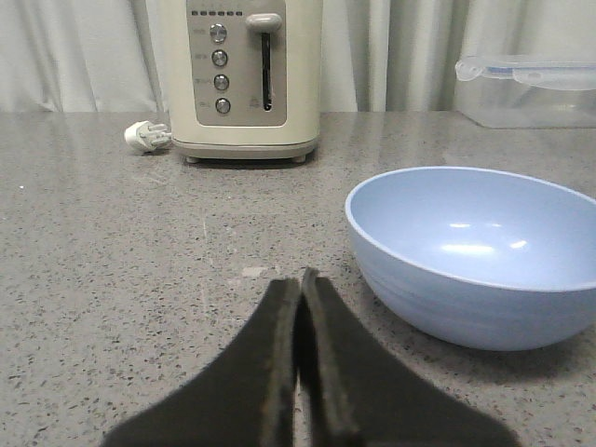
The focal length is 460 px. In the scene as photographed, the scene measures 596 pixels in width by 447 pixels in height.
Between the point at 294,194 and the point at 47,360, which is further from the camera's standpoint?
the point at 294,194

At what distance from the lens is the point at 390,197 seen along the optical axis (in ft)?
0.911

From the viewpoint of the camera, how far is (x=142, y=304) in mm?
250

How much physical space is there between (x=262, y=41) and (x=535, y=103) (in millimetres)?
375

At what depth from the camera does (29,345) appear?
0.221 meters

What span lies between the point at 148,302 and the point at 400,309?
13.7cm

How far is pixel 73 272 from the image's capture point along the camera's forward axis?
0.919ft

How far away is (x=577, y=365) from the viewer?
21.1 centimetres

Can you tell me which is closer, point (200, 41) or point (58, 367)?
point (58, 367)

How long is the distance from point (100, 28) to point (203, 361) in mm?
560

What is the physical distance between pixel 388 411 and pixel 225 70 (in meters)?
0.376

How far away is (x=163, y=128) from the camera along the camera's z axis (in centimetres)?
48.4

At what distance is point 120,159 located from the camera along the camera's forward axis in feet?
1.550

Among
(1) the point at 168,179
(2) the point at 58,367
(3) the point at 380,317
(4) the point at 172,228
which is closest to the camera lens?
(2) the point at 58,367

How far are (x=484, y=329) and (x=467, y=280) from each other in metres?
0.029

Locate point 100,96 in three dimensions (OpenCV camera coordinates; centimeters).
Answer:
(-28.5, -15.3, 66.1)

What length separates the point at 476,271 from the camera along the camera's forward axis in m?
0.272

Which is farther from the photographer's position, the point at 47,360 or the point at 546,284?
the point at 546,284

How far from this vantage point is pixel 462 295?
0.177 meters

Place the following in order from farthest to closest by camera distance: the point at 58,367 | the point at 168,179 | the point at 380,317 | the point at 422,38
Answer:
1. the point at 422,38
2. the point at 168,179
3. the point at 380,317
4. the point at 58,367

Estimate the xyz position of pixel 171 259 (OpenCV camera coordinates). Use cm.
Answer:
(-8.2, 3.6, 29.4)

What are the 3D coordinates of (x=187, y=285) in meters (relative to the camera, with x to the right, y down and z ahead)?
(-0.065, 0.048, 0.267)

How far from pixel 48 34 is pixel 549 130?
0.669 metres
